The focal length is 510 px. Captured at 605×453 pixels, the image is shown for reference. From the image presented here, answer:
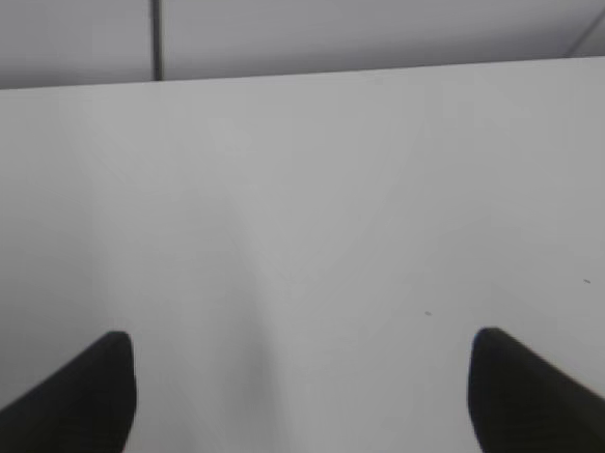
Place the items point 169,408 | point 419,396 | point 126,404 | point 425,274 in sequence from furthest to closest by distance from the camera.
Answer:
point 425,274 → point 419,396 → point 169,408 → point 126,404

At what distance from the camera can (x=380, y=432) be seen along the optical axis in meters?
0.26

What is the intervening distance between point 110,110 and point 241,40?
0.337 feet

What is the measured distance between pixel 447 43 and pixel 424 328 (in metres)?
0.25

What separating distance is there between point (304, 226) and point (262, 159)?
0.05m

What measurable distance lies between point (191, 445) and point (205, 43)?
0.25 m

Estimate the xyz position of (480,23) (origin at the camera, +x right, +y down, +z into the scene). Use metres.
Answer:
(0.141, -0.161, 0.406)

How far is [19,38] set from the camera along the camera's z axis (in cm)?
29.9

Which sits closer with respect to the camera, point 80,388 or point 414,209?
point 80,388

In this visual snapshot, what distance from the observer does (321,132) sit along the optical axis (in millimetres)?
344

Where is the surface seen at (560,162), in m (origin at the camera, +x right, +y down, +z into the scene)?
(0.193, -0.048, 0.388)

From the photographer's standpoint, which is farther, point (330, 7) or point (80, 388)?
point (330, 7)

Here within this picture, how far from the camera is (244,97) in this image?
34.2 centimetres

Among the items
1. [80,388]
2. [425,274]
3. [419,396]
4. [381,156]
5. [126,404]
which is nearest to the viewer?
[80,388]

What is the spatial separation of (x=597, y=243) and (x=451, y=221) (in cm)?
10.7

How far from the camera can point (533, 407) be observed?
93 millimetres

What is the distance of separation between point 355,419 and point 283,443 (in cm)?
3.8

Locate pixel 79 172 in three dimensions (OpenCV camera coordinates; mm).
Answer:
(-125, -30, 284)

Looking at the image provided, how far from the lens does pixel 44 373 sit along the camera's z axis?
231 millimetres

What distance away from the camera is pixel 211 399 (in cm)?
24.3

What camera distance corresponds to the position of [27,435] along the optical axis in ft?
0.26

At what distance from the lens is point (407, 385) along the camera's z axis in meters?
0.27

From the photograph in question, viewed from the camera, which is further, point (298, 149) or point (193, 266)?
point (298, 149)
